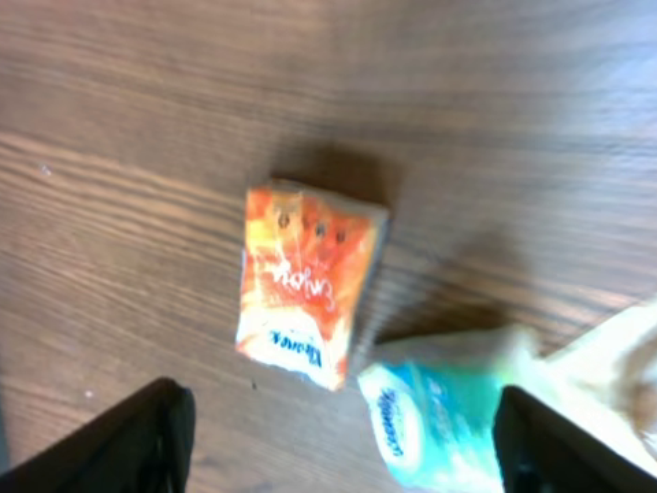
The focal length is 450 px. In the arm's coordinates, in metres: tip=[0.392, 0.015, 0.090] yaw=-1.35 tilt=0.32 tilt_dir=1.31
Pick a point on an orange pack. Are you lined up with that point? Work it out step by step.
Orange pack: at (315, 230)
Where the gripper would land: (405, 260)
Offset right in the image ≈ -0.030 m
Offset up in the image ≈ 0.017 m
Image right, in the arm's axes = (cos(yaw), sin(yaw)) = (cos(-1.35), sin(-1.35)) = (0.219, -0.976)
Image up, in the arm's axes = (-sin(yaw), cos(yaw)) = (0.976, 0.219)
Move = offset right × image right + offset up × image up = -0.030 × (0.219, -0.976) + 0.017 × (0.976, 0.219) = (0.010, 0.033) m
Goal = tip + move = (0.392, 0.015) + (0.010, 0.033) = (0.402, 0.048) m
Distance to move = √(0.010² + 0.033²) = 0.034 m
Lined up (within 0.02 m)? 0.034 ≥ 0.02, so no
